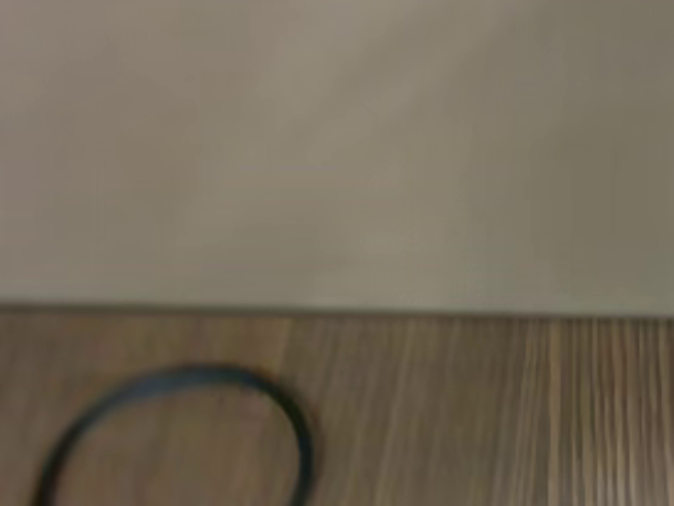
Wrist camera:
please estimate depth for the point at column 435, row 351
A rough figure will do. -> approximately 35 centimeters
What is the distance between the camera and the point at column 546, row 413? A rough figure will do. -> approximately 33 centimeters
Give an estimate of the distance between the point at column 574, row 349 and the point at column 272, row 220. A rough figure will do. -> approximately 14 centimeters
How far away from the viewer does the point at column 383, row 290 sit? A rough figure will do. -> approximately 35 centimeters
Is the point at column 171, row 378 nearer to the point the photo was taken from than the point at column 272, row 220? True or false? -> false
